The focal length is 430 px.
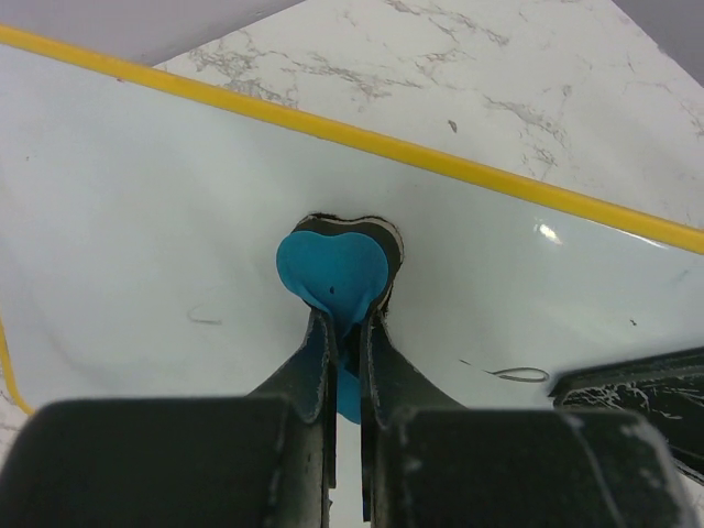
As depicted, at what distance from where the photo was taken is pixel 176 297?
17.7 centimetres

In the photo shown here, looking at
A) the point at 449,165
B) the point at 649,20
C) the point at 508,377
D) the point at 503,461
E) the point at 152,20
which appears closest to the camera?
the point at 503,461

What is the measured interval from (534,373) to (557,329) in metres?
0.019

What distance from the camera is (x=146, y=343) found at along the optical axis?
0.192 metres

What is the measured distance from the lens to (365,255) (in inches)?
4.92

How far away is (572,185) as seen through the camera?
0.341m

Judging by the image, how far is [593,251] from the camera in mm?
131

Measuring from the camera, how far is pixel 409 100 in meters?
0.357

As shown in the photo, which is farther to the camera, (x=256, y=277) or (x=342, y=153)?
(x=256, y=277)

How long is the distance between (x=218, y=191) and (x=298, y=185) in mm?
31

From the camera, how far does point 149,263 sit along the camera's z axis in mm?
174

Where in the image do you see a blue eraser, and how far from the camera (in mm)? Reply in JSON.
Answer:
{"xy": [330, 270], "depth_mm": 128}

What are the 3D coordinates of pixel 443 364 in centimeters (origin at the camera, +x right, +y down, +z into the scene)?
(3.1, 3.6, 15.7)

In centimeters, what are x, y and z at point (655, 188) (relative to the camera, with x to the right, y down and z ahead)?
(24.0, -6.3, 34.5)

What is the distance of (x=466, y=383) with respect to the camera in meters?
0.157

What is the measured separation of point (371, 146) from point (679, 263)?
97mm

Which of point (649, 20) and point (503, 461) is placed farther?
point (649, 20)

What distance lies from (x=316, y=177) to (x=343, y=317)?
0.156 feet
